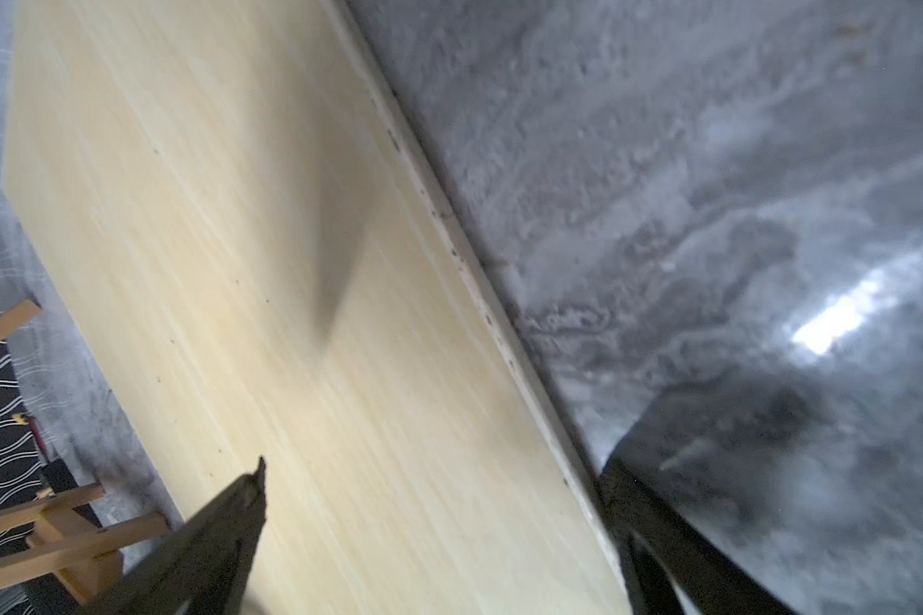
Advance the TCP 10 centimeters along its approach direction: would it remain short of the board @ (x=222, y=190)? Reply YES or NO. NO
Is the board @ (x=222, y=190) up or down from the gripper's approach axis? Up
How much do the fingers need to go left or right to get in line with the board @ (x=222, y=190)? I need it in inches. Left by 3.1 inches
